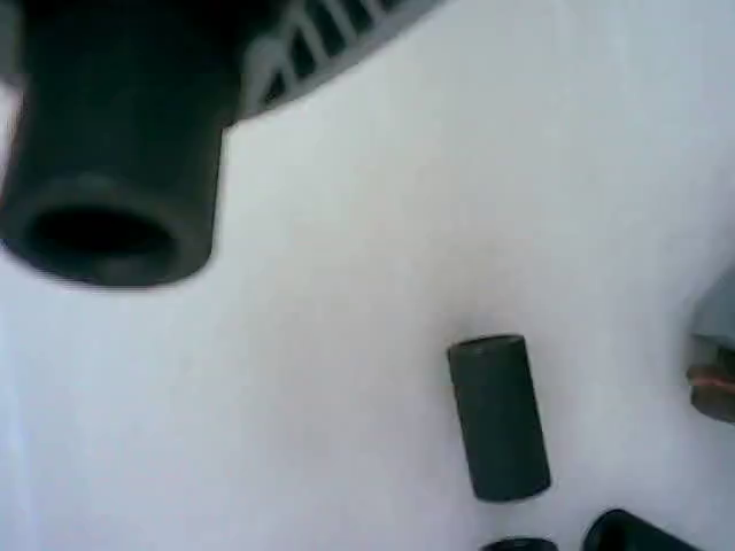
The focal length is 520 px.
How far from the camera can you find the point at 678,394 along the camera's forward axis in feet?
0.758

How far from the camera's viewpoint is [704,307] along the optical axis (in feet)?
0.753

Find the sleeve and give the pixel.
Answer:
(497, 417)

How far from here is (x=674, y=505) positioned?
22.9 centimetres

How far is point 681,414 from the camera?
23.1 centimetres

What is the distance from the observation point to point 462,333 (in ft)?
0.808
